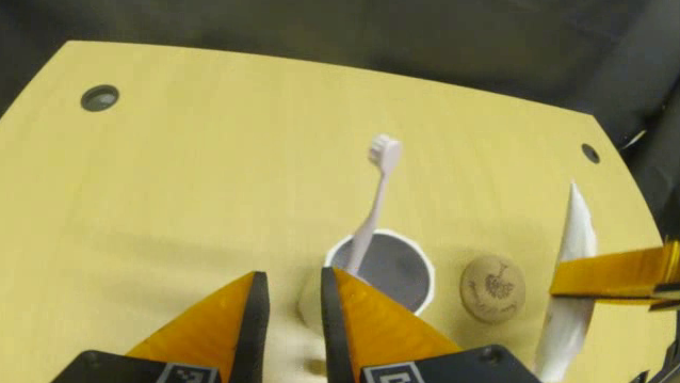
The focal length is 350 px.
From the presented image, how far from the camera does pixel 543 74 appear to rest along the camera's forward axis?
0.63 meters

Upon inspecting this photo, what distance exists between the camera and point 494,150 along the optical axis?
19.72 inches

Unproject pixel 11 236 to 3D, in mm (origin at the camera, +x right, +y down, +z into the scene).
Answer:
(-338, 82, 230)

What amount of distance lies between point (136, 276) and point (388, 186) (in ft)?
0.99

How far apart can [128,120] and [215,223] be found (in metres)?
0.20

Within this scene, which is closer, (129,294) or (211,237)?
(129,294)

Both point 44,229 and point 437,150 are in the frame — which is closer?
point 44,229

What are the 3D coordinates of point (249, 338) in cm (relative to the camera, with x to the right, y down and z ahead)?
(-2.6, 5.6, 9.8)

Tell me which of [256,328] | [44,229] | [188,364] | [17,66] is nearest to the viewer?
[188,364]

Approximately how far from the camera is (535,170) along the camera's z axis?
50.1 cm

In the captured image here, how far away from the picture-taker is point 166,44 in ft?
1.67

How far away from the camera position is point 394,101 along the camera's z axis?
0.51 metres

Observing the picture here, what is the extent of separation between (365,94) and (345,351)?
1.528 ft

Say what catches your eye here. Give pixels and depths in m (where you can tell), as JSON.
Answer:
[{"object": "white cup", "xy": [388, 270], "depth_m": 0.279}, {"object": "round cork coaster", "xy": [492, 288], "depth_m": 0.364}, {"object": "pale wood desktop", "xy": [115, 219], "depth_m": 0.291}, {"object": "tube", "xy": [570, 333]}, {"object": "pink-white toothbrush", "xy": [385, 154], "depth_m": 0.195}]

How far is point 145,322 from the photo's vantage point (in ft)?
0.81

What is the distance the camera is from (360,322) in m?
0.11

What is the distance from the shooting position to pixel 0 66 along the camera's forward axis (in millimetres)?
453

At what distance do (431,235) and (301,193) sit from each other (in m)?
0.16
